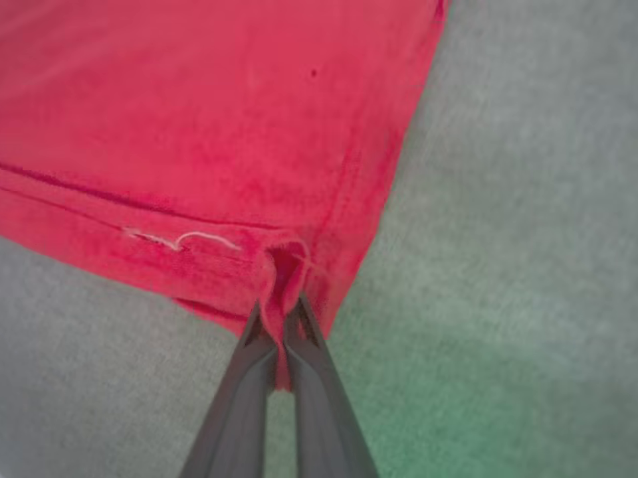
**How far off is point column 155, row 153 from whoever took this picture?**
4.9 inches, roughly.

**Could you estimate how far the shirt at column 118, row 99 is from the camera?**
Close to 5.0 inches.

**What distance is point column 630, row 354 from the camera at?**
Somewhere near 3.9 inches.

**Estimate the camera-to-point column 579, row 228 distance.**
I'd estimate 4.2 inches.

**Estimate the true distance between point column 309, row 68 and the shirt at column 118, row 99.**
I'd say 3.2 inches.

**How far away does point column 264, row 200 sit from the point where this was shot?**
Depth: 4.6 inches.

